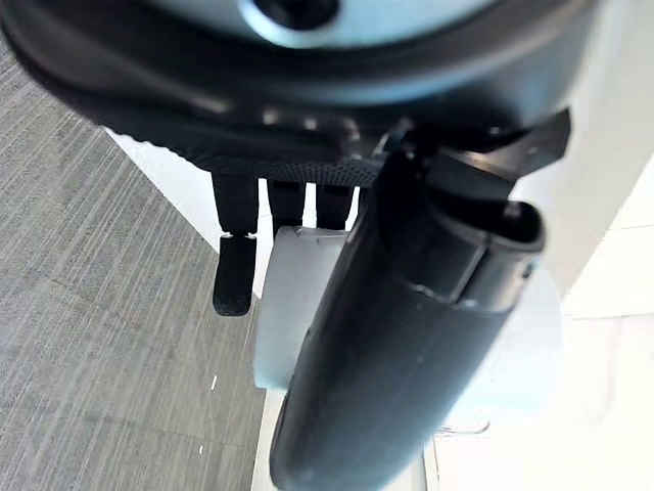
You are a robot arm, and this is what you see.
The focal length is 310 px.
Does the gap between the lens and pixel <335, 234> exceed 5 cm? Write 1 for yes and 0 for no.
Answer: 1
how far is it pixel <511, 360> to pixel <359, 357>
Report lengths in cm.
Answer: About 6.3 cm apart.
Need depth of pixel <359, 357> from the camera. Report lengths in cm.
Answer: I'd say 5.4 cm.
